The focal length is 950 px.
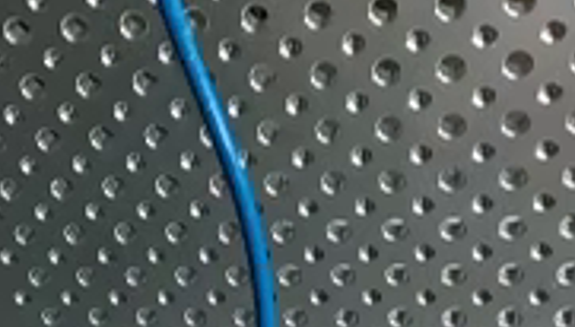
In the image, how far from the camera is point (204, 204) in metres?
0.345

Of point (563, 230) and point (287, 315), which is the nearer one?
point (563, 230)

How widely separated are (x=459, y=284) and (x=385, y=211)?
4.1 centimetres

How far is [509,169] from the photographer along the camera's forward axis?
325mm

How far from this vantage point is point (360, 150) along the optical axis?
12.97 inches

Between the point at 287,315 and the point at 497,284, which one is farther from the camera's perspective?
the point at 287,315

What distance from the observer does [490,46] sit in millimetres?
301

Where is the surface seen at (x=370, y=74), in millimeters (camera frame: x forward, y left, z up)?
(311, -26, 28)

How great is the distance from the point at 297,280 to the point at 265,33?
99mm

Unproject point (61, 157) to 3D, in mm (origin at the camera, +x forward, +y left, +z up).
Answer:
(343, 81, 2)

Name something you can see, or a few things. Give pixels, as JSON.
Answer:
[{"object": "cable", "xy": [217, 128]}]

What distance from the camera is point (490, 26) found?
0.300m

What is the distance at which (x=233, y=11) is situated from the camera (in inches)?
12.07

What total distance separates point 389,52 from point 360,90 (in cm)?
1.6

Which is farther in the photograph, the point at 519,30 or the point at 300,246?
the point at 300,246

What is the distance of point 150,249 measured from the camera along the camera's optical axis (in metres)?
0.358

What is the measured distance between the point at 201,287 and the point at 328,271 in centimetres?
5.0

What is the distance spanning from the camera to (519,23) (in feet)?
0.973
